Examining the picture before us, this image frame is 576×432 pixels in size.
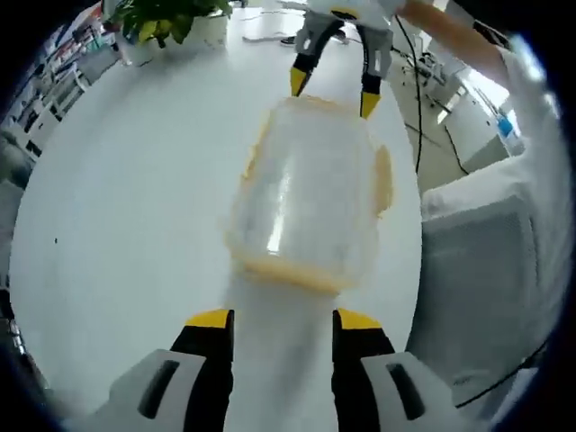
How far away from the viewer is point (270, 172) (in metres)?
0.222

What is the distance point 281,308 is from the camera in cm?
17.6

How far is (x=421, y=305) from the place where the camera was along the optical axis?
0.198m

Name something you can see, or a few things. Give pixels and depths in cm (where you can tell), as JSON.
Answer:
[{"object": "white table", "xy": [135, 198], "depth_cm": 19.2}, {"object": "side latch", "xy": [384, 180]}, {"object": "container", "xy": [310, 193], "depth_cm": 21.9}, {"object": "potted plant", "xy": [166, 22]}]

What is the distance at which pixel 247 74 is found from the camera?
29.5cm

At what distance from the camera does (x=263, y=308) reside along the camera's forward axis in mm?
174

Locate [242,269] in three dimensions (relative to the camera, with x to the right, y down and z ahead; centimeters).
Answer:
(-4.3, 4.7, 18.4)

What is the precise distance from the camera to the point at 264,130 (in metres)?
0.243

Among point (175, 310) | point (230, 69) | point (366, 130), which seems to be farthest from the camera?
point (230, 69)

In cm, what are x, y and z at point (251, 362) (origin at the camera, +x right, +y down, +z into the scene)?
(-3.4, 14.1, 15.3)

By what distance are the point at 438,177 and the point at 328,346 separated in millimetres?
1907

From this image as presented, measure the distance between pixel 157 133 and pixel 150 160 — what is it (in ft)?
0.186

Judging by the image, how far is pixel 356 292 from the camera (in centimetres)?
18.8

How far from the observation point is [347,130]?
0.263 m

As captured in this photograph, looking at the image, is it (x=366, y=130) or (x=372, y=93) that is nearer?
(x=372, y=93)

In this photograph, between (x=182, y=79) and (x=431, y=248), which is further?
(x=182, y=79)

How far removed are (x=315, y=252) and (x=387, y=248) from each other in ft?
0.309

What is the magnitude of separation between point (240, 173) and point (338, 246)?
0.462 ft
